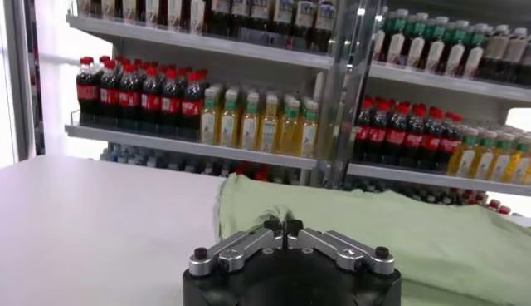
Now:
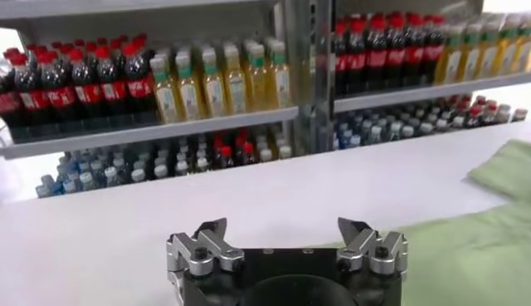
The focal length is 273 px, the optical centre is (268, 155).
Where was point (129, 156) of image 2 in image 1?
[161, 163]
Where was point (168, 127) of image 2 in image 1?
[202, 146]
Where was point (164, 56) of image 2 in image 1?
[217, 89]
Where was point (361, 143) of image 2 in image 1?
hidden
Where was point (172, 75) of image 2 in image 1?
[219, 105]
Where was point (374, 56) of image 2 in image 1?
[394, 135]
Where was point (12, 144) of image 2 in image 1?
[78, 125]
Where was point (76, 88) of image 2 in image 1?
[142, 95]
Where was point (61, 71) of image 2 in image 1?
[136, 80]
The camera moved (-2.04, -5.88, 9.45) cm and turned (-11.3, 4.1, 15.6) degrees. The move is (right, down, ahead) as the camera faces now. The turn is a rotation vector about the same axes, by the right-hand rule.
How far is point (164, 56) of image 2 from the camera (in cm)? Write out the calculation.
Same point in image 1: (217, 89)
Lens distortion: small
With the camera's turn undone = (217, 89) rotated by (11.3, -4.1, -15.6) degrees = (167, 48)
Parallax in y = 48 - 56 = -8 px, too small to triangulate
Depth by eye ≈ 81.7 cm
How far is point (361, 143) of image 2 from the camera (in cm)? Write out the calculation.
Same point in image 1: hidden, so can't triangulate
Depth by eye ≈ 107.7 cm
